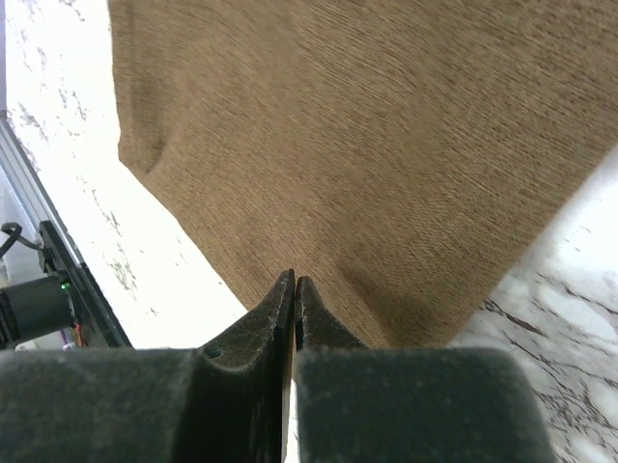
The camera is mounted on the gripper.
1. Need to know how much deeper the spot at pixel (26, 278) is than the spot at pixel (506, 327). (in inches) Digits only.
18
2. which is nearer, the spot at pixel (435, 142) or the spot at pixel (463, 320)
spot at pixel (435, 142)
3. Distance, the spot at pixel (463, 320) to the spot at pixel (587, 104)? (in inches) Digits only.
3
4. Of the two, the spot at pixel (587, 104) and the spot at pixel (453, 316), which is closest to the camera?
spot at pixel (587, 104)
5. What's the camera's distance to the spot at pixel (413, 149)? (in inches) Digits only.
5
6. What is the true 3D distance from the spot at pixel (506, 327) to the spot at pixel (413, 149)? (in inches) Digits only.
3
